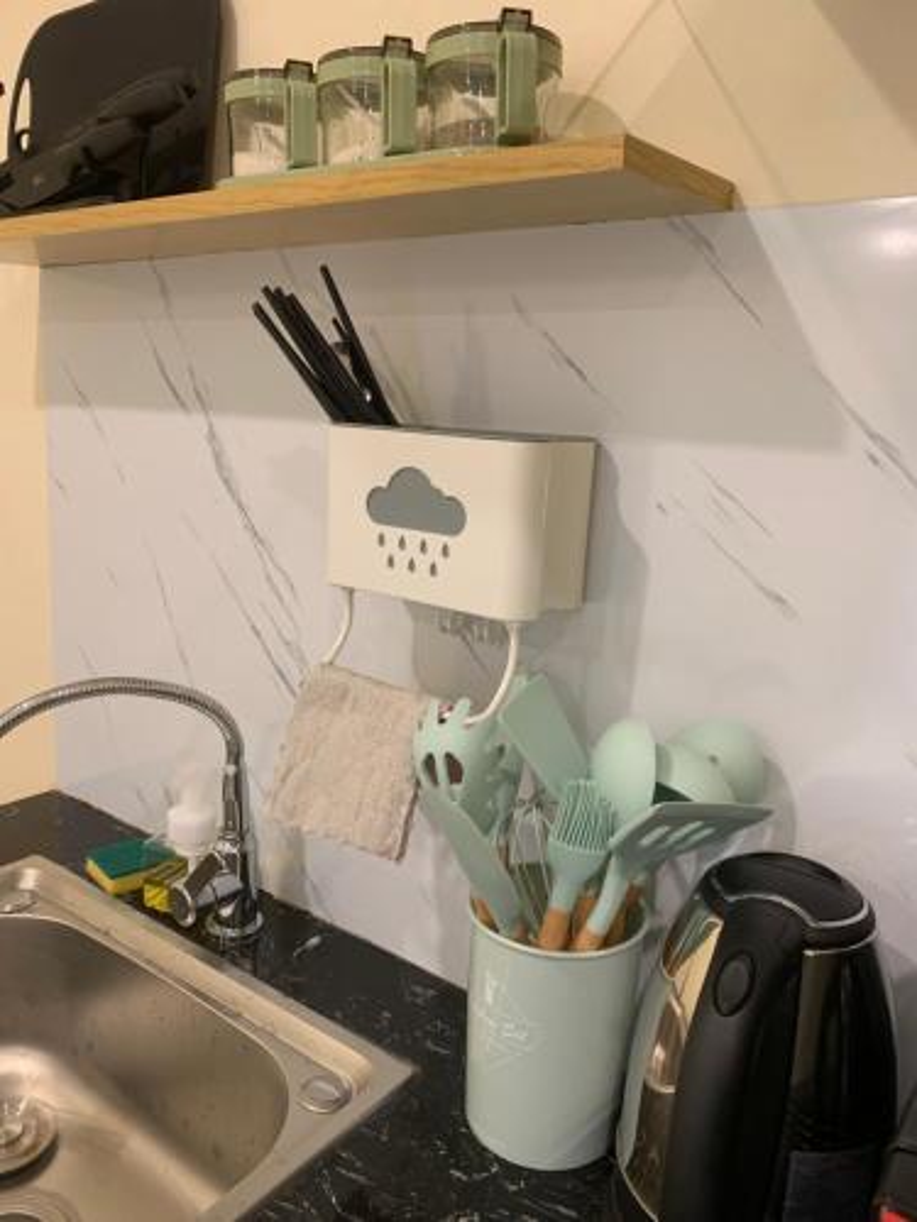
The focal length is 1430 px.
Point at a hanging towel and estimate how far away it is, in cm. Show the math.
Pixel: (348, 763)
Edges: (348, 670), (350, 844)
Size in pixels = √((350 − 348)² + (844 − 670)²) = 174 px
Real size ≈ 14.1 cm
Depth = focal length × real size ÷ size in pixels = 1430 × 14.1 ÷ 174 = 115.9 cm
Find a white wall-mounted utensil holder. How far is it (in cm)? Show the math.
Pixel: (460, 519)
Edges: (328, 502), (588, 534)
Size in pixels = √((588 − 328)² + (534 − 502)²) = 262 px
Real size ≈ 19.7 cm
Depth = focal length × real size ÷ size in pixels = 1430 × 19.7 ÷ 262 = 107.5 cm
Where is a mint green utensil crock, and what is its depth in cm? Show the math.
Pixel: (548, 1047)
Edges: (536, 1169), (558, 954)
Size in pixels = √((558 − 536)² + (1169 − 954)²) = 216 px
Real size ≈ 15.8 cm
Depth = focal length × real size ÷ size in pixels = 1430 × 15.8 ÷ 216 = 104.6 cm
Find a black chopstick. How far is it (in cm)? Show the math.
Pixel: (358, 348)
Edges: (321, 265), (390, 424)
Size in pixels = √((390 − 321)² + (424 − 265)²) = 173 px
Real size ≈ 13.7 cm
Depth = focal length × real size ÷ size in pixels = 1430 × 13.7 ÷ 173 = 113.2 cm
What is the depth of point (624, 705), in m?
1.124
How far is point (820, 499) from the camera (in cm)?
100.8
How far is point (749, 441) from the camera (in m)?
1.033
